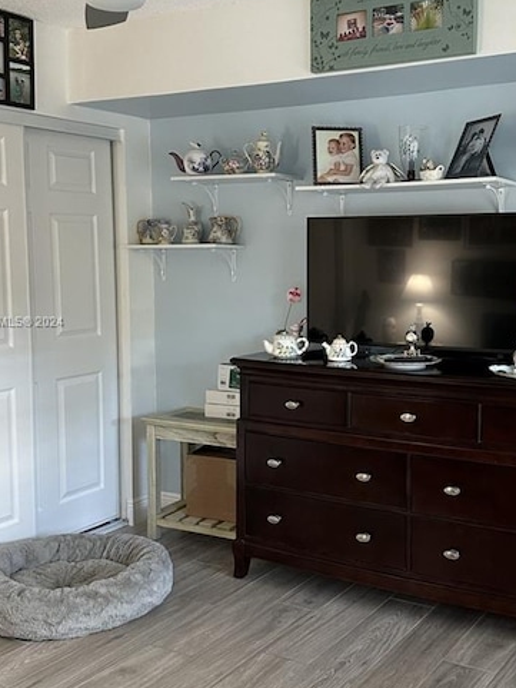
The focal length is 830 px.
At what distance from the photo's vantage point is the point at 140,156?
14.6 feet

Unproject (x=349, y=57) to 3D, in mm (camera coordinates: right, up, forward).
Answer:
(352, 1101, 3147)

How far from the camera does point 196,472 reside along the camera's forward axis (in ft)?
13.7

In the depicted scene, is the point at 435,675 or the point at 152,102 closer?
the point at 435,675

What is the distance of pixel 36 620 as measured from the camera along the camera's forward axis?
3.19 m

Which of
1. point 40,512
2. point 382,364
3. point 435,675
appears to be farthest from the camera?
point 40,512

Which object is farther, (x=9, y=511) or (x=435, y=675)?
(x=9, y=511)

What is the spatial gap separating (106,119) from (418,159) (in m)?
1.63

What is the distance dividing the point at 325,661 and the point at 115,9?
2286mm

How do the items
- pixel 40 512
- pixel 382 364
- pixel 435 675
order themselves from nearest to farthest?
pixel 435 675
pixel 382 364
pixel 40 512

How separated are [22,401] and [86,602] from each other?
110 centimetres

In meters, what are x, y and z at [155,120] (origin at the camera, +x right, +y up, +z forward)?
(-0.55, 1.20, 4.48)

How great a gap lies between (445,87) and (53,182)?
192 cm

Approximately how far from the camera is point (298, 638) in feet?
10.4

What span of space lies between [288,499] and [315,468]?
0.67 ft

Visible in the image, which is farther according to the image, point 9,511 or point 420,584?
point 9,511

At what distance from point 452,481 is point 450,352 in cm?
59

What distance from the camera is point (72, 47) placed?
4.02 m

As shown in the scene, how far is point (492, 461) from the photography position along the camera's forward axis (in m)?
3.03

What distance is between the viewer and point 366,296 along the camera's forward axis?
3627 millimetres

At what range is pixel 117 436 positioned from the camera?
14.9 ft

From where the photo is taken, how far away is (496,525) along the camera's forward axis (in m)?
3.04

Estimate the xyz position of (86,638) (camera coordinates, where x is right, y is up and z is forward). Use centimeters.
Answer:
(-64, -111, 322)
